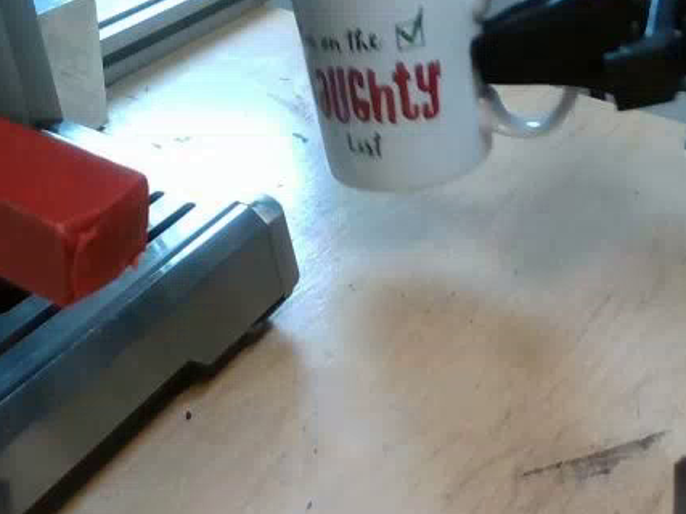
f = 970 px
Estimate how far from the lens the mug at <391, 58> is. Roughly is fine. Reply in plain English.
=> It's roughly 15 in from the lens.
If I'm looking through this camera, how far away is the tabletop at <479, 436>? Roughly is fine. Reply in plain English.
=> It's about 15 in away.
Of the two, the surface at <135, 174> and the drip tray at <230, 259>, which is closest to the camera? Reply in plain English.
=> The surface at <135, 174> is closest.
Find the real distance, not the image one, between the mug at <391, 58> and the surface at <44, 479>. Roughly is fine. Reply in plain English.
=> Roughly 8 in.
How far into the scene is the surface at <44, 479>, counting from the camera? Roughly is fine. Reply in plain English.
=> It's about 12 in away.
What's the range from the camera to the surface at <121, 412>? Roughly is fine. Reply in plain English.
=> Maybe 13 in.
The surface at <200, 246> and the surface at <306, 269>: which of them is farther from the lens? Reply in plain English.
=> I think the surface at <306, 269>.
